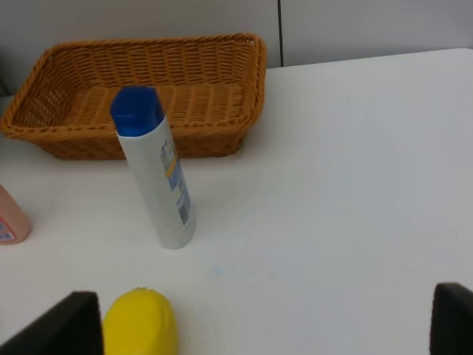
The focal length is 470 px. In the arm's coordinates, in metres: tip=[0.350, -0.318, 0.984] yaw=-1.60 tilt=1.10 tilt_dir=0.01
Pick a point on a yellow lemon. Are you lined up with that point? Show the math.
Yellow lemon: pixel (141, 333)
Spot straight below the gripper: below the image
Gap right in the image ≈ -0.104 m
Gap up in the image ≈ 0.097 m
Image right, in the arm's axes = (cos(yaw), sin(yaw)) = (cos(-1.60), sin(-1.60)) = (-0.029, -1.000)
Image up, in the arm's axes = (-sin(yaw), cos(yaw)) = (1.000, -0.029)
Move = gap right × image right + gap up × image up = -0.104 × (-0.029, -1.000) + 0.097 × (1.000, -0.029) = (0.100, 0.101) m
New position = tip + move = (0.350, -0.318) + (0.100, 0.101) = (0.450, -0.217) m
Length of the move = √(0.100² + 0.101²) = 0.142 m
Lined up (within 0.02 m)? 0.142 ≥ 0.02, so no
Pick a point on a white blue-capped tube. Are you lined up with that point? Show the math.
White blue-capped tube: pixel (157, 173)
Spot straight below the gripper: below the image
Gap right in the image ≈ -0.095 m
Gap up in the image ≈ 0.213 m
Image right, in the arm's axes = (cos(yaw), sin(yaw)) = (cos(-1.60), sin(-1.60)) = (-0.029, -1.000)
Image up, in the arm's axes = (-sin(yaw), cos(yaw)) = (1.000, -0.029)
Move = gap right × image right + gap up × image up = -0.095 × (-0.029, -1.000) + 0.213 × (1.000, -0.029) = (0.216, 0.089) m
New position = tip + move = (0.350, -0.318) + (0.216, 0.089) = (0.566, -0.229) m
Length of the move = √(0.216² + 0.089²) = 0.234 m
Lined up (within 0.02 m)? 0.234 ≥ 0.02, so no
